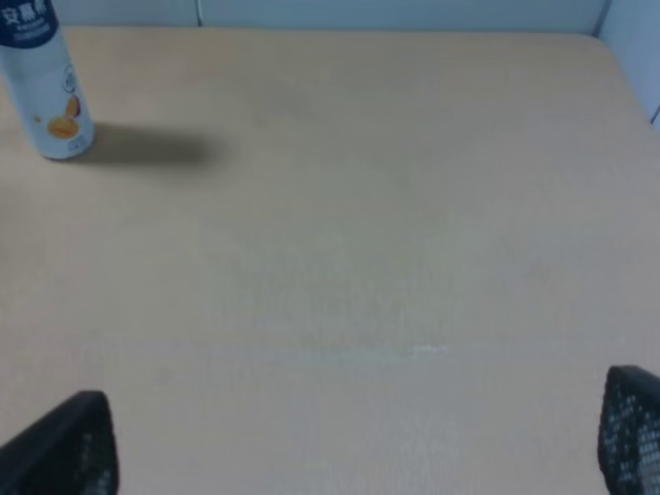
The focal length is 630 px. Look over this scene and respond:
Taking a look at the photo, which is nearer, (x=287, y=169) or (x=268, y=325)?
(x=268, y=325)

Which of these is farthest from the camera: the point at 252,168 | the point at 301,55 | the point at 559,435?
the point at 301,55

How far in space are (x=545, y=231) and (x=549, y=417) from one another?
0.155 metres

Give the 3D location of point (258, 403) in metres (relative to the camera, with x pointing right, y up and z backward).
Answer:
(-0.044, -0.093, -0.378)

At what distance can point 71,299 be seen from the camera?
418 millimetres

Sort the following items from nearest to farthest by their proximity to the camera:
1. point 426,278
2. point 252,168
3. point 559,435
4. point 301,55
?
point 559,435 < point 426,278 < point 252,168 < point 301,55

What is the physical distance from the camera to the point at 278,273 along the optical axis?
0.442 m

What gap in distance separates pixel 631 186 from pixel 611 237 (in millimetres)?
67

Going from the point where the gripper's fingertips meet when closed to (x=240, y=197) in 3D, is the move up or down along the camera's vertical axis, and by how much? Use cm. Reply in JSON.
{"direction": "up", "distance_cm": 6.9}

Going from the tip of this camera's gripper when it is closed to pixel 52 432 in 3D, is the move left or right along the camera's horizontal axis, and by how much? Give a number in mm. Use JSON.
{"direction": "left", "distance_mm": 46}

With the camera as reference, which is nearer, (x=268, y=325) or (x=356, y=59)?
(x=268, y=325)

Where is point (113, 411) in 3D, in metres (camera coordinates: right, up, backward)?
(-0.127, -0.095, -0.369)

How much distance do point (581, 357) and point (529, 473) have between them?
0.092 m

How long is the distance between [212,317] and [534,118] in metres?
0.346

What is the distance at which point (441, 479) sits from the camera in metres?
0.355

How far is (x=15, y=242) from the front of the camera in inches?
17.55

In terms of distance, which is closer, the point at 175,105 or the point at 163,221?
the point at 163,221

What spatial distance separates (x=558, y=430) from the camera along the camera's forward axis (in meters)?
0.378

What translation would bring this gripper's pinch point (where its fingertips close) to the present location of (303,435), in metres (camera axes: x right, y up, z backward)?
(-0.019, -0.079, -0.246)

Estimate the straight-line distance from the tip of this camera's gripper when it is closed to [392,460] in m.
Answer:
0.259

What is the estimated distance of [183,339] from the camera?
0.403m

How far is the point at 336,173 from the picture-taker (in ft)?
1.674

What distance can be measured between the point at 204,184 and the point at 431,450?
0.263m

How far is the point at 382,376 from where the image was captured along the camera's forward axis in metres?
0.394

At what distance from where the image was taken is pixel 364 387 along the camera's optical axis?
389mm

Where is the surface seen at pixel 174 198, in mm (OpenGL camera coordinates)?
(-120, 38, -482)

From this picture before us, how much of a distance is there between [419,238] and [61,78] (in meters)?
0.284
